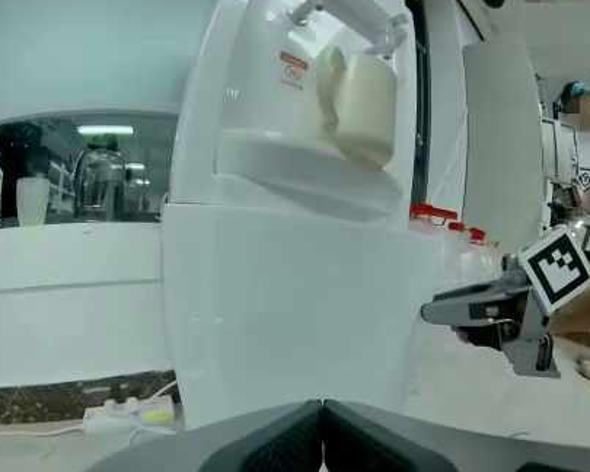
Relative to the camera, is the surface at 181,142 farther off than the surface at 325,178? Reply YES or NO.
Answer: NO
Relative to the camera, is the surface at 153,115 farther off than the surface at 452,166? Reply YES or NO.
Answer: NO
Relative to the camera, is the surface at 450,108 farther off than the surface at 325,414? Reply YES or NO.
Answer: YES
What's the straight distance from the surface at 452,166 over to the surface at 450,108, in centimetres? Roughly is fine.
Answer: 41
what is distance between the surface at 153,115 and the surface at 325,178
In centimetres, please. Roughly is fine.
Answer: 78
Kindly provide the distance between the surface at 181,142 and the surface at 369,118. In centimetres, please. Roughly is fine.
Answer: 14
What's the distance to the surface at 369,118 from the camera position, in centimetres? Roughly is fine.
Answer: 17
